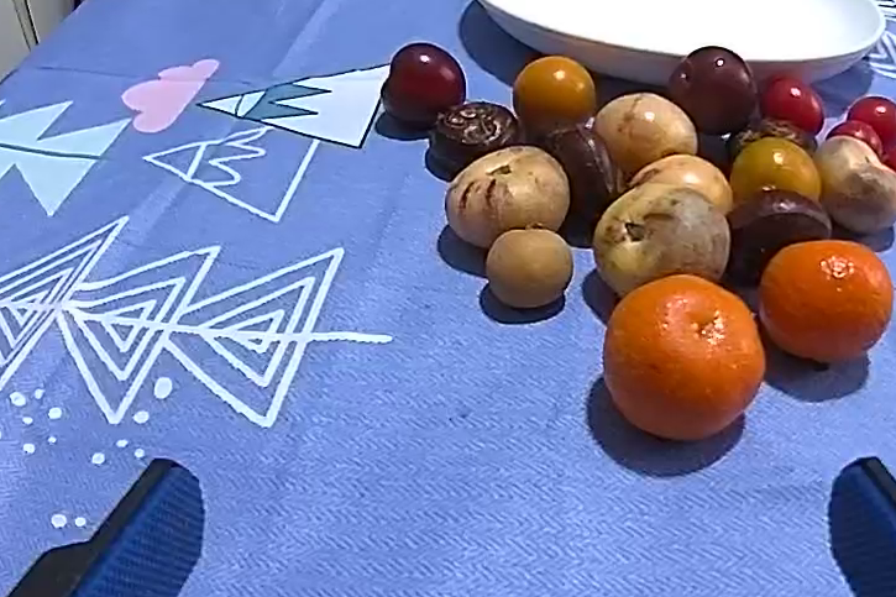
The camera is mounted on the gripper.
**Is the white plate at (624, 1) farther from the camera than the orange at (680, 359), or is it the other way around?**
The white plate.

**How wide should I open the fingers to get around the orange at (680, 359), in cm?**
Approximately 4.6cm.

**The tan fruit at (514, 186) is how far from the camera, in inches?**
Approximately 10.7in.

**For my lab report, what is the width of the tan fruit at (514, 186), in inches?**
Approximately 1.8in.

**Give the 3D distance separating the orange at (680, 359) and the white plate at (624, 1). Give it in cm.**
Approximately 34.6cm.

